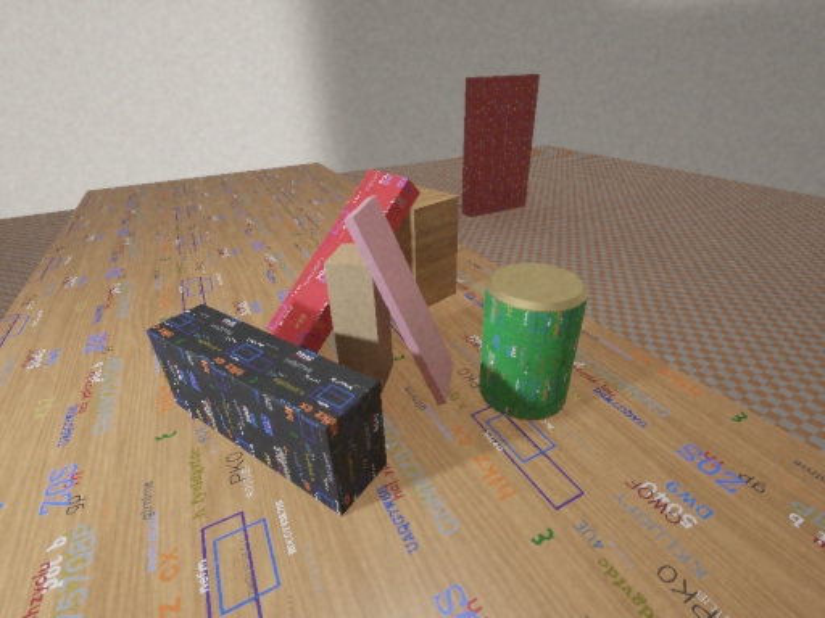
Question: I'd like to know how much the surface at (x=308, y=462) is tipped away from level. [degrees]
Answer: 90

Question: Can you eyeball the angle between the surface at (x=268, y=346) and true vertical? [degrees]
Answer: 90

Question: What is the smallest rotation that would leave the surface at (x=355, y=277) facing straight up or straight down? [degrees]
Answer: 90

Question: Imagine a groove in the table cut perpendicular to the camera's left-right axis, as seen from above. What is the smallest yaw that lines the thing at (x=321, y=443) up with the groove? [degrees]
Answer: 55

